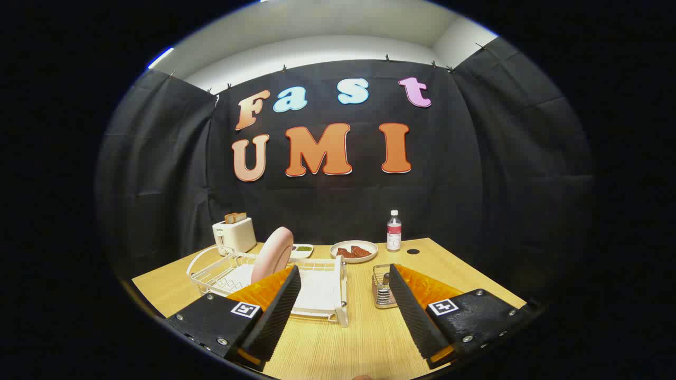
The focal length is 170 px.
- Depth difference? the spot at pixel x=405, y=191 vs. the spot at pixel x=279, y=233. Give it in mm. A rough figure will do. Leave out the unit.
= 467
- Depth difference? the spot at pixel x=225, y=171 vs. the spot at pixel x=396, y=85. Give it in mm. A rough figure will do. Leave out the unit.
= 144
- Give the depth of the spot at pixel x=331, y=92 relative to the camera. Give it in mm. A rough figure will do. Leave out the unit.
= 812
- depth of the spot at pixel x=302, y=257
Give it in mm. A rough figure will do. Leave out the unit.
= 603
- quick q: the spot at pixel x=285, y=126 under 600 millimetres from the cam?
= No.
- The spot at pixel x=331, y=92 is how far from the spot at pixel x=302, y=257 (mm)? A rough figure will do. Leave out the unit.
= 972
